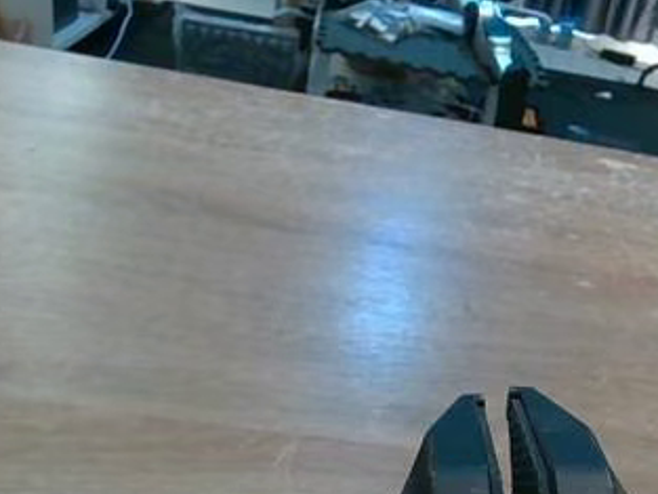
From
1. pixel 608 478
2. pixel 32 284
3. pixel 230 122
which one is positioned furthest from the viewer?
pixel 230 122

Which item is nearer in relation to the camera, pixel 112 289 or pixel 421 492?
pixel 421 492

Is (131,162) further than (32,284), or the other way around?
(131,162)

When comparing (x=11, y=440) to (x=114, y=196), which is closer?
(x=11, y=440)

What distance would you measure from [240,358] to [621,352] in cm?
17.7

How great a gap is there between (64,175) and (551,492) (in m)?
0.425

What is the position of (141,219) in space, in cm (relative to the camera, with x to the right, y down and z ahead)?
(-9.2, -1.3, 43.3)

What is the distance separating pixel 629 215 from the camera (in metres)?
0.549

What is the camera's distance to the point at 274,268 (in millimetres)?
407

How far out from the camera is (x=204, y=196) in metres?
0.471

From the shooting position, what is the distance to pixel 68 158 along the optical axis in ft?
1.604

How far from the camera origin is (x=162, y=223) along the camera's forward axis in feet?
1.416

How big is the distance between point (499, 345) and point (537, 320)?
0.123ft

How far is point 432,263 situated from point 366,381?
0.120 m

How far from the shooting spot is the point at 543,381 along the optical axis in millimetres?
350

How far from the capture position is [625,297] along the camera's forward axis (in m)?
0.435

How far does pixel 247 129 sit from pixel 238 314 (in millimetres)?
240

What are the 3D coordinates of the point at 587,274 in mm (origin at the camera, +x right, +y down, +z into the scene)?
(143, 15, 455)

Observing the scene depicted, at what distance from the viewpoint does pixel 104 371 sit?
12.37 inches

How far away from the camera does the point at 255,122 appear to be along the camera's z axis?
589mm

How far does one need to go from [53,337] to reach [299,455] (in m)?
0.110

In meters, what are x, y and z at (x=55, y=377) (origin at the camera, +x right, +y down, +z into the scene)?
(-0.097, 0.047, 0.308)

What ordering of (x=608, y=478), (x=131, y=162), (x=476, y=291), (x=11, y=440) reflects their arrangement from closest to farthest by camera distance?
(x=608, y=478) → (x=11, y=440) → (x=476, y=291) → (x=131, y=162)
